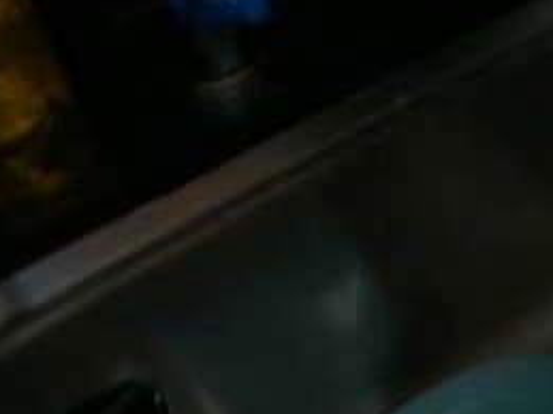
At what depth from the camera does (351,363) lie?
0.521 metres

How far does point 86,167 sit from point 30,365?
11.4 cm

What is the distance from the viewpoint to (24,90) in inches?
18.82

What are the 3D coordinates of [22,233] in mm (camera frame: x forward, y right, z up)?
(443, -124, -14)

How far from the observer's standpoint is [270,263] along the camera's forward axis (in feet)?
1.569

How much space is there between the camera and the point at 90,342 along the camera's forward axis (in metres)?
0.439

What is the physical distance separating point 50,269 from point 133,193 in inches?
2.25

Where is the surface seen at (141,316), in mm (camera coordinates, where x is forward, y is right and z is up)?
(451, -68, -57)

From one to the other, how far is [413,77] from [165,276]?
7.12 inches

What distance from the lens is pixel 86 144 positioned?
49.0 centimetres

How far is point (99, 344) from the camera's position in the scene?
441mm

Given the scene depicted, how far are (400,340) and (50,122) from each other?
0.239 meters

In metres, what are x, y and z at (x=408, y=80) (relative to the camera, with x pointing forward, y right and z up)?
(0.502, 0.076, 0.072)

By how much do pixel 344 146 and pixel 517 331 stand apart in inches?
7.11

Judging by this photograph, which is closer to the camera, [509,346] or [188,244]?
[188,244]

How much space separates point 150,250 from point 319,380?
0.135m

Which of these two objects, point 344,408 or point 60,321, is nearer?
point 60,321

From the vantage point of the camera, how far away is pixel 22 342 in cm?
42.2

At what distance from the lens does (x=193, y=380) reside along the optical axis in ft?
1.547

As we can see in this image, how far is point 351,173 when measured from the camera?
48.8cm
